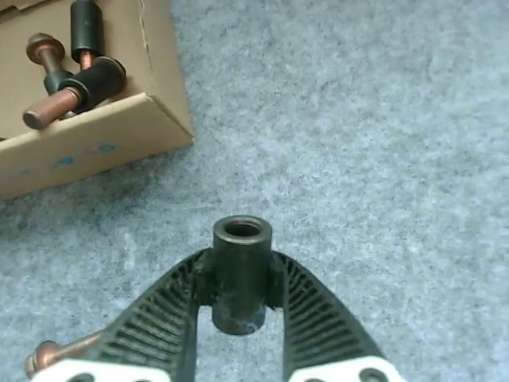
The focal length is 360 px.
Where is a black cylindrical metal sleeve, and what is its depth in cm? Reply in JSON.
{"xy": [87, 28], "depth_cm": 21.1}
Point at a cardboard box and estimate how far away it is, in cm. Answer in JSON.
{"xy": [137, 125], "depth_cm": 16.6}
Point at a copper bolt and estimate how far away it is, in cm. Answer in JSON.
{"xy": [66, 99], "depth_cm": 16.7}
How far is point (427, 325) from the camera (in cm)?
15.7
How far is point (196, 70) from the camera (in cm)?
21.0
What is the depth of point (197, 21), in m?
0.217
